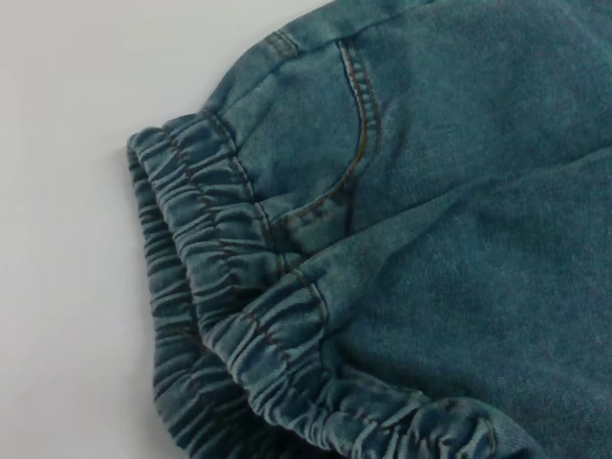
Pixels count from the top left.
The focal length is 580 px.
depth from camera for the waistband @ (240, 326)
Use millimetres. It's 231 millimetres away.
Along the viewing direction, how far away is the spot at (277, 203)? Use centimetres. 27.1 centimetres.
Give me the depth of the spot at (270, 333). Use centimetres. The camera is 23.1 centimetres from the spot at (270, 333).
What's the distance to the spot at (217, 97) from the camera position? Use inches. It's about 11.5 inches away.
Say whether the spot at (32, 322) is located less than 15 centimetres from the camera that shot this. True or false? False
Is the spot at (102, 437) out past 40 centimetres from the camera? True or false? False
